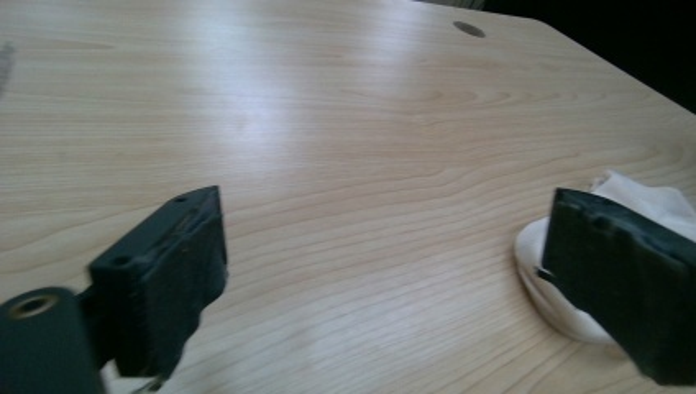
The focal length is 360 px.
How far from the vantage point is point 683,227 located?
23.0cm

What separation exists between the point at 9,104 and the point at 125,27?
0.111m

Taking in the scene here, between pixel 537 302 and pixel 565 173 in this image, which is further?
pixel 565 173

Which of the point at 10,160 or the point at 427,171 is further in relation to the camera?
the point at 427,171

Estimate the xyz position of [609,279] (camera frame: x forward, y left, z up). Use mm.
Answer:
(72, -54, -17)

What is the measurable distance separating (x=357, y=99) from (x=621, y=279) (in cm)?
22.7

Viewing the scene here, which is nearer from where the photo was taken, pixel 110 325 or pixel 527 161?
pixel 110 325

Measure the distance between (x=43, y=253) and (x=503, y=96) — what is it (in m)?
0.369

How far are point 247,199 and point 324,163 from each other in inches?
2.12

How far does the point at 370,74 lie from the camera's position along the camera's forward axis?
30.8 cm

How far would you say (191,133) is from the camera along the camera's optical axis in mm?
198

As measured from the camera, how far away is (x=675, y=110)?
47.9 centimetres

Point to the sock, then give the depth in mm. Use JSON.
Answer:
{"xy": [649, 201], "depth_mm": 245}

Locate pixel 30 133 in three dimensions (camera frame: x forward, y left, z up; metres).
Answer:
(0.168, 0.151, 0.030)

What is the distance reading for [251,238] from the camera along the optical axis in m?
0.160

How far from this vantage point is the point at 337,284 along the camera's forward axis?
0.156m

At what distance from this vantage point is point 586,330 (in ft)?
0.530

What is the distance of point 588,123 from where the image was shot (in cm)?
36.3
